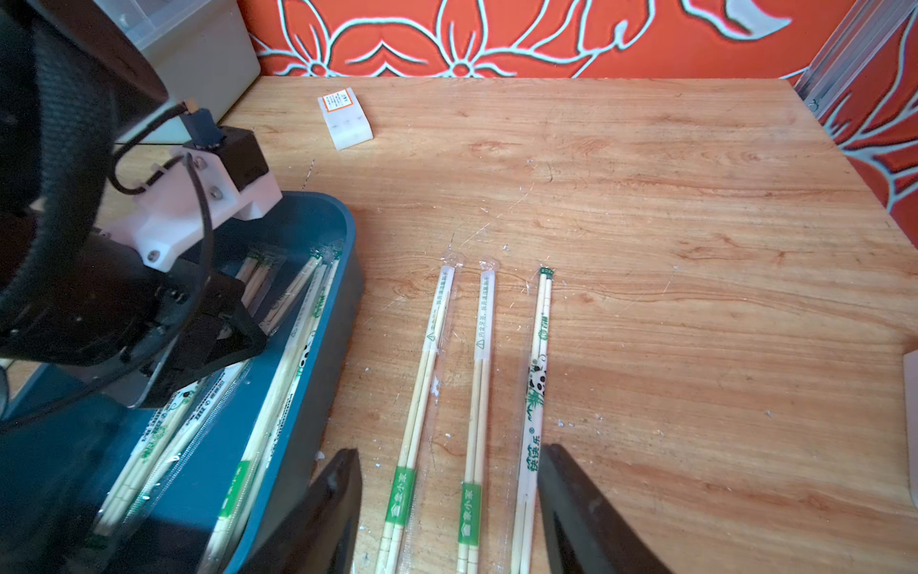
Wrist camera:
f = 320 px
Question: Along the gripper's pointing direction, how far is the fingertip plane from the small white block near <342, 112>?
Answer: About 38.9 centimeters, forward only.

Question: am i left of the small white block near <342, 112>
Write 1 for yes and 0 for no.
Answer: 0

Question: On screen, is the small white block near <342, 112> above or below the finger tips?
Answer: In the image, the small white block near <342, 112> is above the finger tips.

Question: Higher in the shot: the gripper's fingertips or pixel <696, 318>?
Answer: In the shot, pixel <696, 318> appears higher than the gripper's fingertips.

